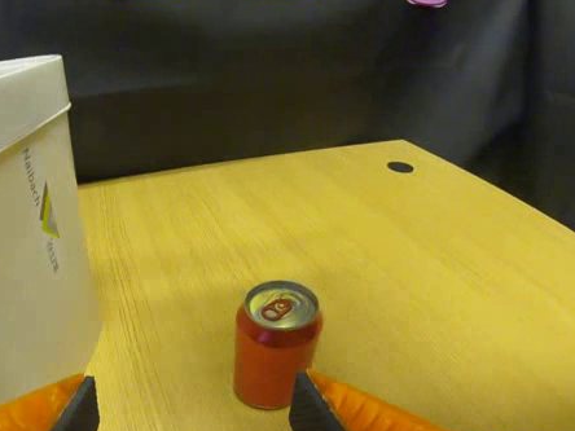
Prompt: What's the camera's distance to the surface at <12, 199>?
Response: 19.8 cm

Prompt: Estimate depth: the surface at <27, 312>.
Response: 22.2 cm

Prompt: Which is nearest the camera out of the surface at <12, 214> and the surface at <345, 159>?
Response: the surface at <12, 214>

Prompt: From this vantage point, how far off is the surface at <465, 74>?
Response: 80.7 cm

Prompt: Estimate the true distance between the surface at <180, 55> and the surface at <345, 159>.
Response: 38.2 cm

